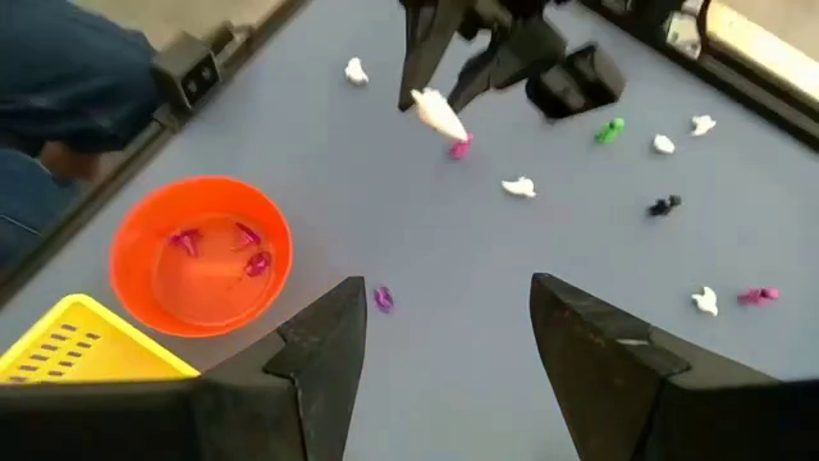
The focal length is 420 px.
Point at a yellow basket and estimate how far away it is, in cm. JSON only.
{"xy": [81, 345], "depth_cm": 27.6}
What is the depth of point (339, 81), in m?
0.425
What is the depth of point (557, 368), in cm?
9.1
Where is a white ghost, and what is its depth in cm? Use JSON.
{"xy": [437, 114], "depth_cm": 20.7}
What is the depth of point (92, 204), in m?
0.325
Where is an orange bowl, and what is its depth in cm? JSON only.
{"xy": [192, 290], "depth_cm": 32.0}
